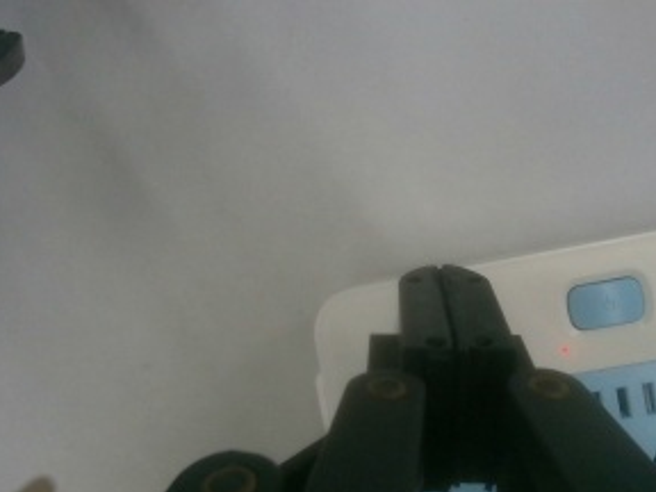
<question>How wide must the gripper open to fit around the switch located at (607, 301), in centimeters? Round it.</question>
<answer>approx. 1 centimeter</answer>
